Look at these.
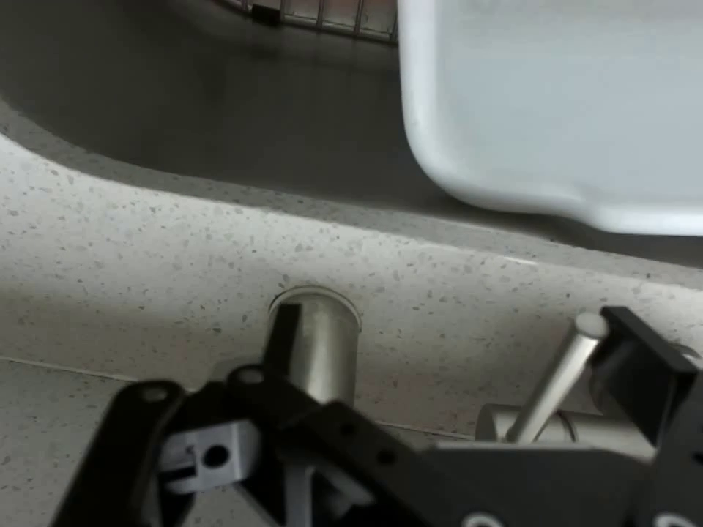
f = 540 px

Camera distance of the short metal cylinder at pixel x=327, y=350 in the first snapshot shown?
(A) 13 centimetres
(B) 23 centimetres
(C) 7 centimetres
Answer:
B
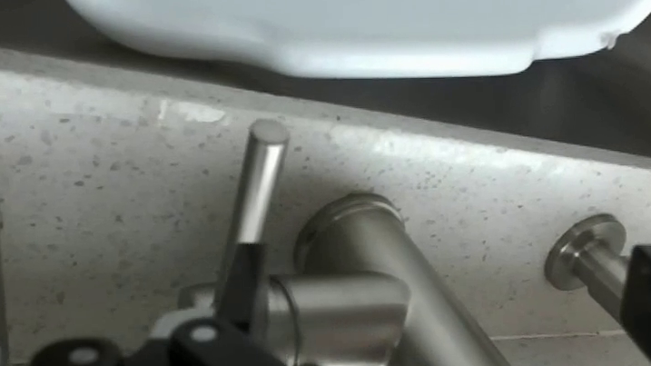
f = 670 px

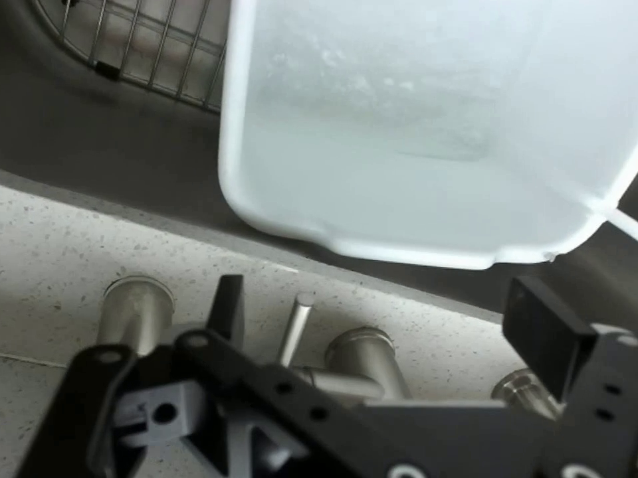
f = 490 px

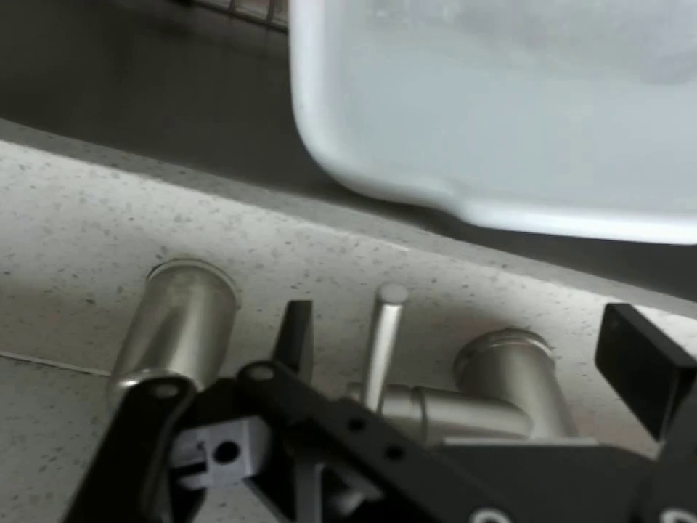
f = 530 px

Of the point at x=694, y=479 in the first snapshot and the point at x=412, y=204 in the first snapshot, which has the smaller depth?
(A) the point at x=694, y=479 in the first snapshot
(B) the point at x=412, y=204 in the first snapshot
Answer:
A
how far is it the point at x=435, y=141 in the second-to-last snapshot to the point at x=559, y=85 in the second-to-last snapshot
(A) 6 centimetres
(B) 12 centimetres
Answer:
B
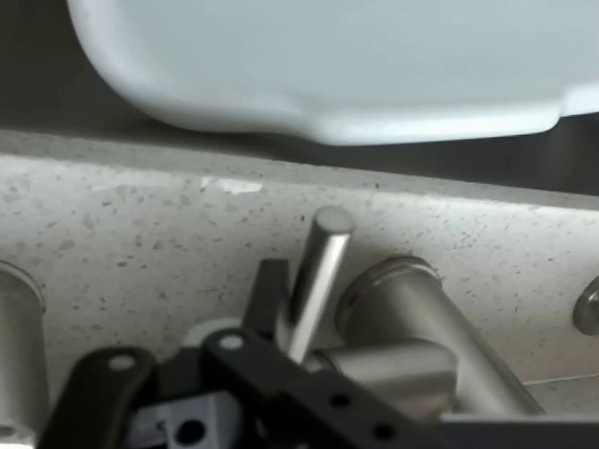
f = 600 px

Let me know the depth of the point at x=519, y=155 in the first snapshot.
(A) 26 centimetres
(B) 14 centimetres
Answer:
A
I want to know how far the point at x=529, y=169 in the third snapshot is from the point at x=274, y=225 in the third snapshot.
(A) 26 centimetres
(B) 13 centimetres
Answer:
A
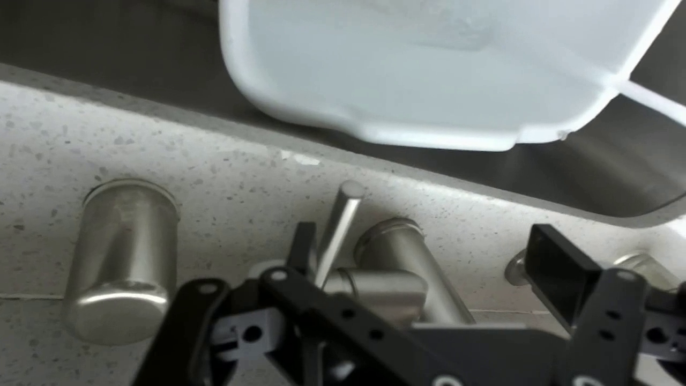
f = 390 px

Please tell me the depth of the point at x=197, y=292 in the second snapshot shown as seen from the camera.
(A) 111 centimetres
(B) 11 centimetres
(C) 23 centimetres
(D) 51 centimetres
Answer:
C
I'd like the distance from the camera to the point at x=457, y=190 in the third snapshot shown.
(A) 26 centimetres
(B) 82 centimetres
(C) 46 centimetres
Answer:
C
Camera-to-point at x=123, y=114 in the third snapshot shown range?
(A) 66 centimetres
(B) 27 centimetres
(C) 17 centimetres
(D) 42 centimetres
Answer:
D
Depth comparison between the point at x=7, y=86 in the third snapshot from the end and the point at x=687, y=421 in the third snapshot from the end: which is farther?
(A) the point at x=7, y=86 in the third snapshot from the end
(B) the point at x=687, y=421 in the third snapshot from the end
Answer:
A
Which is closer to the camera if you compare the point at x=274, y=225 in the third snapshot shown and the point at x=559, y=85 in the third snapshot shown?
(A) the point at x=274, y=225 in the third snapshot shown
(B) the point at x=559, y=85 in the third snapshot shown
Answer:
A
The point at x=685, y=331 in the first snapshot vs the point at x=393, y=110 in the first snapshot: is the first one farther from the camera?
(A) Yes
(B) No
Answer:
B
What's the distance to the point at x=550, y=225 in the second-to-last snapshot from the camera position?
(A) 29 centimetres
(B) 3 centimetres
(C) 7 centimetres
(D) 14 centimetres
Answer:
A
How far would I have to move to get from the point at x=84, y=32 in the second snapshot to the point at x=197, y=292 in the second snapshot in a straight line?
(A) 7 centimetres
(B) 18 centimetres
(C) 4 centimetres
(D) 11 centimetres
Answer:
D
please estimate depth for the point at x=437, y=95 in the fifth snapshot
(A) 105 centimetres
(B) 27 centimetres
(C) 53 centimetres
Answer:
B
